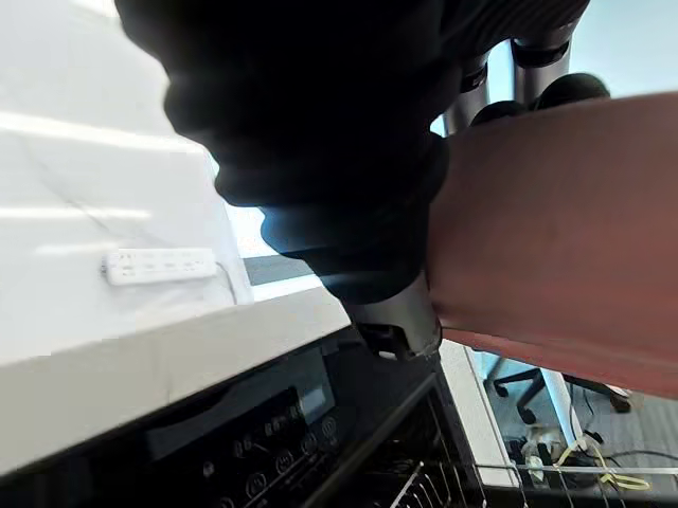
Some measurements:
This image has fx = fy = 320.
Nearer to camera: pixel (606, 104), or pixel (501, 339)? Reply in plain English. Measured from the camera, the closer of pixel (606, 104) and pixel (501, 339) is pixel (606, 104).
Does pixel (311, 212) sit beyond the 10 cm mark from the camera? True or false? false
Give an estimate of the distance between pixel (501, 339) and the plate at (551, 234). Reply in plain English. The distance from pixel (501, 339) to the plate at (551, 234) is 4.6 cm.
